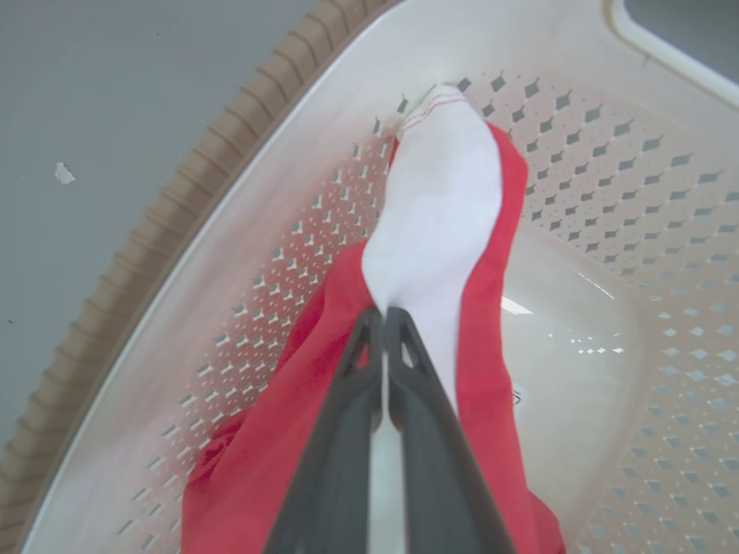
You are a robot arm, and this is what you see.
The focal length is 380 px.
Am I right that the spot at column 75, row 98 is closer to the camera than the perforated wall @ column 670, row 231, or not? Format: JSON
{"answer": false}
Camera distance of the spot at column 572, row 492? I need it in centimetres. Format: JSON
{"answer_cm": 19.7}
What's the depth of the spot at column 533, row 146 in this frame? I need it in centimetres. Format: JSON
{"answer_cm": 14.0}
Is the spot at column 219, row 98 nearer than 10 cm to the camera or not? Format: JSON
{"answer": false}
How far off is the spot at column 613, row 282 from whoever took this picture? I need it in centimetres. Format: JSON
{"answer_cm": 18.0}
